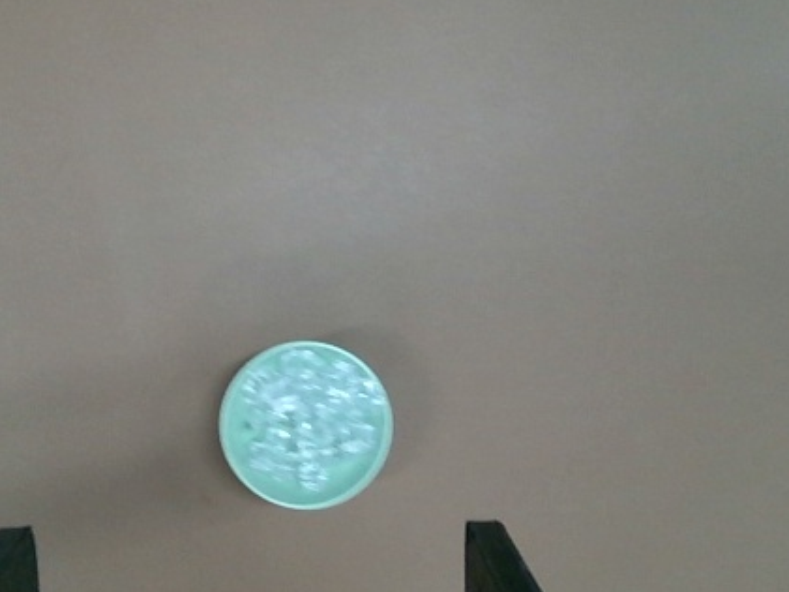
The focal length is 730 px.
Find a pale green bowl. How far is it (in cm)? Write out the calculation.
Position in the image: (353, 474)
Edges: (220, 425), (392, 425)
Size in the image = 392 − 220 = 172 px
Actual size ≈ 13.8 cm
Depth = focal length × actual size / size in the image = 730 × 13.8 / 172 = 58.6 cm
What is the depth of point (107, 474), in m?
0.62
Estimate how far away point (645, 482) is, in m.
0.64
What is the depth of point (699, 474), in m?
0.64
